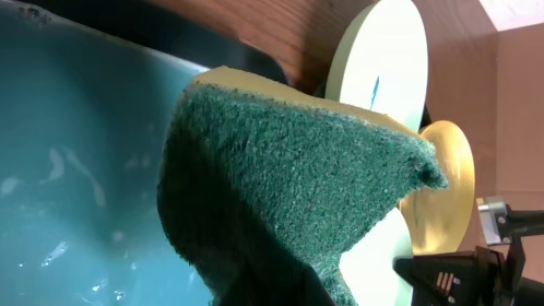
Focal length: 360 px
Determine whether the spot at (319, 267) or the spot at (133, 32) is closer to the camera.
Going with the spot at (319, 267).
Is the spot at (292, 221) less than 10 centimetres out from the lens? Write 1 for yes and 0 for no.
1
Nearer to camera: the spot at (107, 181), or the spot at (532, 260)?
The spot at (107, 181) sits closer.
